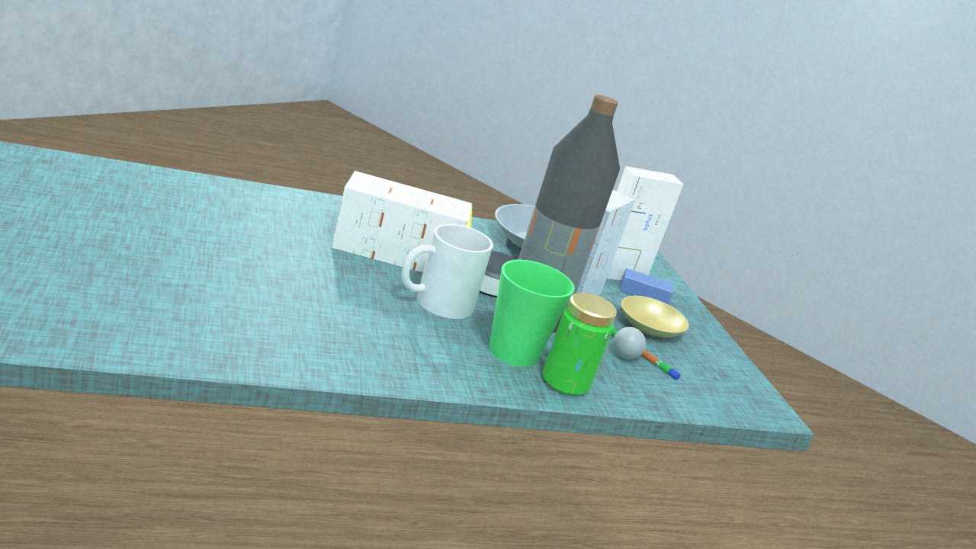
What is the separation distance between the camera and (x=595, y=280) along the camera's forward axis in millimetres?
1284

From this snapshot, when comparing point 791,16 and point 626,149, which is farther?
point 626,149

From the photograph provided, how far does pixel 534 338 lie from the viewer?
106.1 cm

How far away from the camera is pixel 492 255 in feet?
4.161

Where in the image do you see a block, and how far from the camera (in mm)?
(646, 286), 1356 mm

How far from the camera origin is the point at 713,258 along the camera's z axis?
3529 millimetres

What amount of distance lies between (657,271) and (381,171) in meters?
2.569

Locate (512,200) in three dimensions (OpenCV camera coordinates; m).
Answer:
(0.109, -0.337, 4.021)

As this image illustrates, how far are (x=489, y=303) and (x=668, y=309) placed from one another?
280 millimetres

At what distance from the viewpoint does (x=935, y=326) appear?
3.092m

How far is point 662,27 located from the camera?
3460mm

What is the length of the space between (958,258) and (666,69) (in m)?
1.263

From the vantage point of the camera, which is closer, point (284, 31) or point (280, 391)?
point (280, 391)

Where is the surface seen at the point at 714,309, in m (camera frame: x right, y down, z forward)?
(0.897, 0.141, 3.523)

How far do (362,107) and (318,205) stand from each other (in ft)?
10.617

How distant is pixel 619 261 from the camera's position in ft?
4.543

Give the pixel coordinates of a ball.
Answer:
[629,343]

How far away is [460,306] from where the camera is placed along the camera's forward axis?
1140mm

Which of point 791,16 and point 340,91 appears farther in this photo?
point 340,91
